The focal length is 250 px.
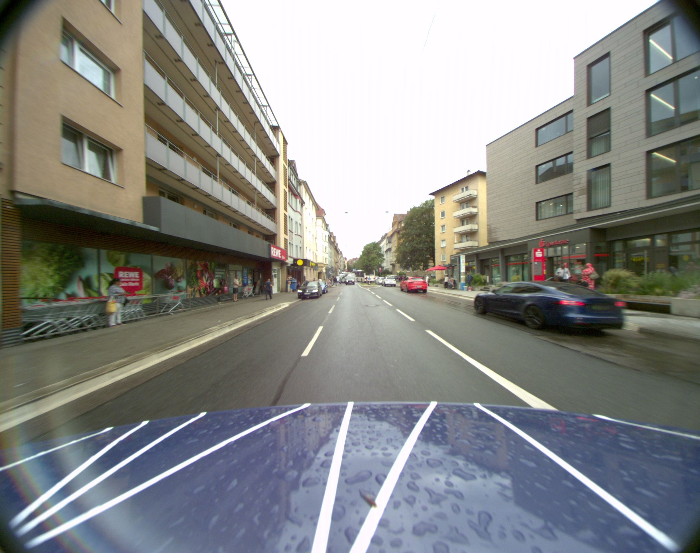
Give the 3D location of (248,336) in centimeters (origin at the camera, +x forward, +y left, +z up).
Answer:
(769, 322, -177)

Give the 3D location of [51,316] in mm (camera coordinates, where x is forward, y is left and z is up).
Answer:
(6357, 7742, -960)

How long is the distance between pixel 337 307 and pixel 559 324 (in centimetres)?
945

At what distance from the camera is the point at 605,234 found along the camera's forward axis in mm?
15014

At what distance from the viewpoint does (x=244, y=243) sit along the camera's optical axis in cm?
1522

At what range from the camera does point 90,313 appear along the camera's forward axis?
732 cm

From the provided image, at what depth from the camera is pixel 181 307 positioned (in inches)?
488

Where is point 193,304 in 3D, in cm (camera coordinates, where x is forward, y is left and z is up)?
(1336, 857, -136)

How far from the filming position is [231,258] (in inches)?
682

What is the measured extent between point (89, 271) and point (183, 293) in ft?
14.9

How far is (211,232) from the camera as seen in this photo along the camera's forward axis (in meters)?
11.8

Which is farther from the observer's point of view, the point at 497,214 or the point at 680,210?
the point at 497,214

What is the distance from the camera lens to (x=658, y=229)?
1249cm

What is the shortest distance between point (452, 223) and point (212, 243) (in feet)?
137

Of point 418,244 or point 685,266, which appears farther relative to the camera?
point 418,244

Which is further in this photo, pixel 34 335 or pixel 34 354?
pixel 34 335

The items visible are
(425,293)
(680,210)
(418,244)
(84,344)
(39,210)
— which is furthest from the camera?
(418,244)

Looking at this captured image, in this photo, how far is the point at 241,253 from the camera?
620 inches

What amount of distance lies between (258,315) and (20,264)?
667cm

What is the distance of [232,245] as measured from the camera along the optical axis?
545 inches

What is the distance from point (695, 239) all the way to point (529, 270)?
8228 millimetres

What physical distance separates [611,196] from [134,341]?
24932mm

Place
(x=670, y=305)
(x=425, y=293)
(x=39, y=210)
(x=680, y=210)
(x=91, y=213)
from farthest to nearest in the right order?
(x=425, y=293), (x=680, y=210), (x=670, y=305), (x=91, y=213), (x=39, y=210)
